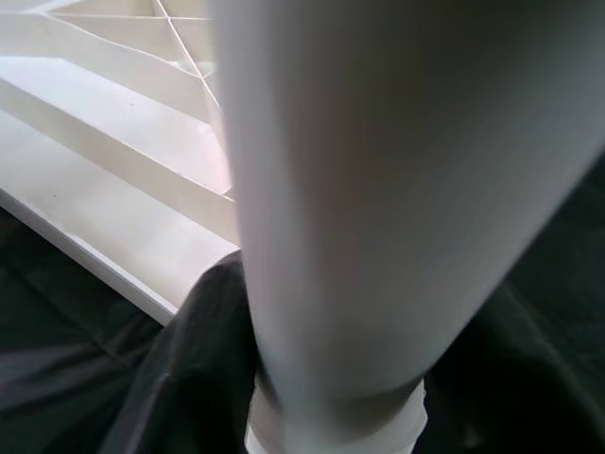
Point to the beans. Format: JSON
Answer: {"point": null}
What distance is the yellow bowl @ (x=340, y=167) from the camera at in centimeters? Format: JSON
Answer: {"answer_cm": null}
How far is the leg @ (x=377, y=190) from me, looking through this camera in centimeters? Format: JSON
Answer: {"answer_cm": 5.2}
